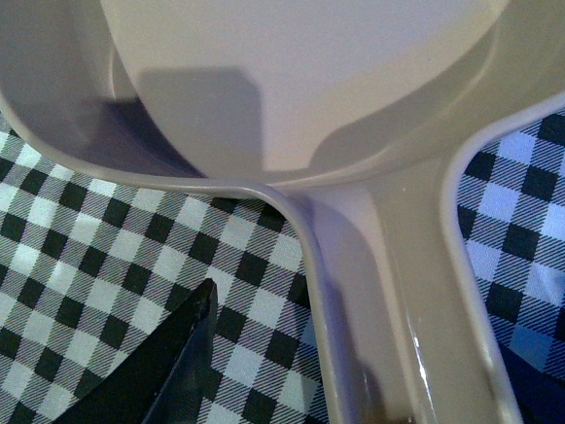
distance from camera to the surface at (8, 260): 16.3 cm
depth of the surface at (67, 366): 14.7 cm
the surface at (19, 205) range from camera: 16.8 cm
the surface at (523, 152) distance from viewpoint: 14.2 cm
